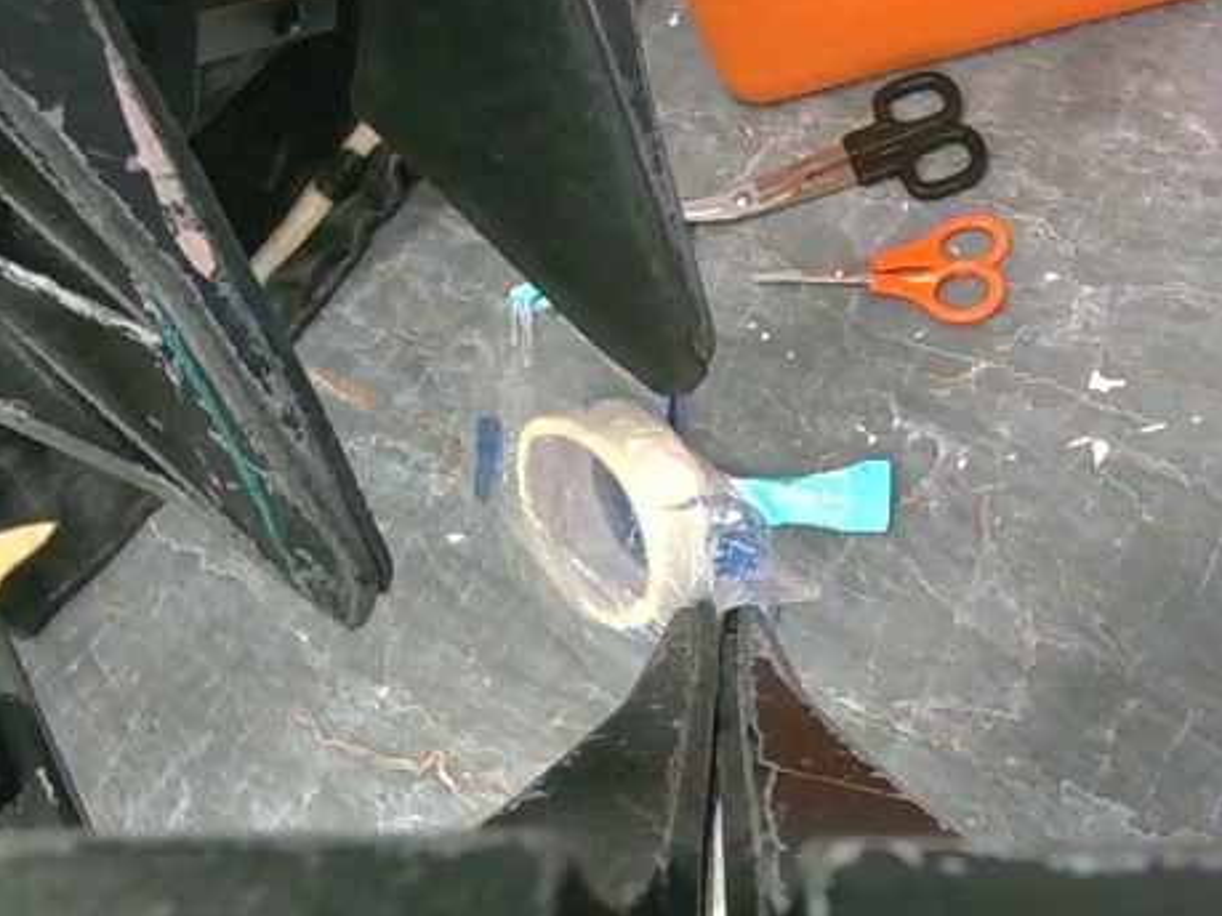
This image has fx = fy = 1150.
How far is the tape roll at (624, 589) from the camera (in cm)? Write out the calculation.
Real span ≈ 3.4 cm
Opposite edges: (613, 400), (613, 627)
Apparent span = 627 - 400 = 227 px
Distance from the camera = focal length * real span / apparent span = 1150 * 3.4 / 227 = 17.2 cm
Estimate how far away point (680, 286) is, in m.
0.163
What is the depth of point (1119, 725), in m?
0.318
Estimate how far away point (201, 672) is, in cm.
41.6
